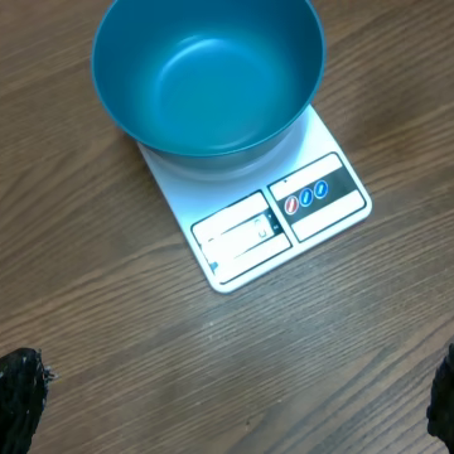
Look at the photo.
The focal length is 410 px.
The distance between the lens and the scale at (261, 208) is 13.6 inches.
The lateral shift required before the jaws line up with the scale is 0.5 inches right.
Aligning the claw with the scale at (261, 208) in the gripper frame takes 0.5 inches right and 2.6 inches down.
